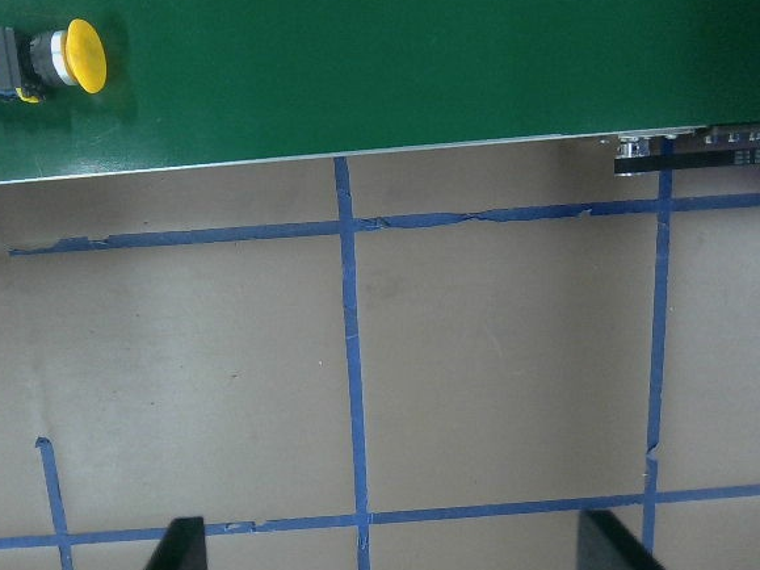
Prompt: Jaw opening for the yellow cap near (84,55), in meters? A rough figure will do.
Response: 0.02 meters

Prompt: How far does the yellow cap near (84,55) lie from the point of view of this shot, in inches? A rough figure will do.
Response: 14 inches

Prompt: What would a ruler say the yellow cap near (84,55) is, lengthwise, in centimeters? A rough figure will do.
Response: 4 centimeters

